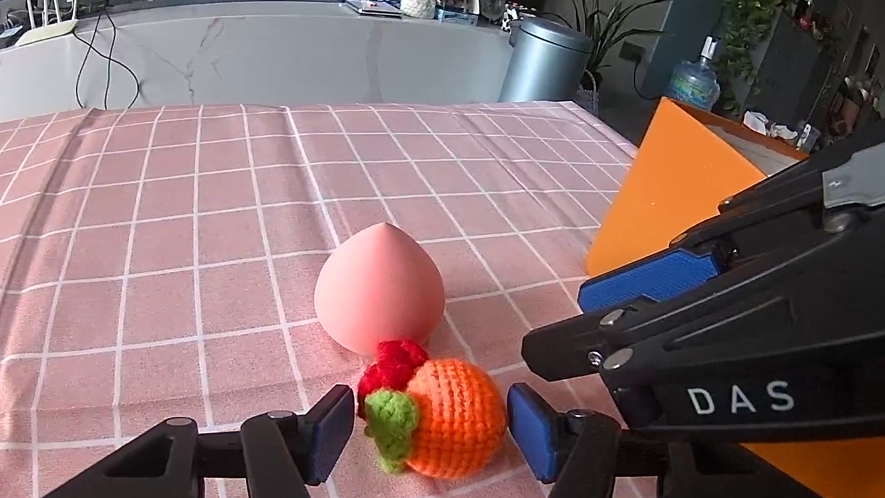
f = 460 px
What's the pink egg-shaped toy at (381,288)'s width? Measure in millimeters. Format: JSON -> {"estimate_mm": 50}
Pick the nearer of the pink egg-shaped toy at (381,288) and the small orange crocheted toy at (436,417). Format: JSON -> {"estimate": "small orange crocheted toy"}
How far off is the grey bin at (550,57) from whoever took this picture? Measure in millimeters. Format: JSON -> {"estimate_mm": 1288}
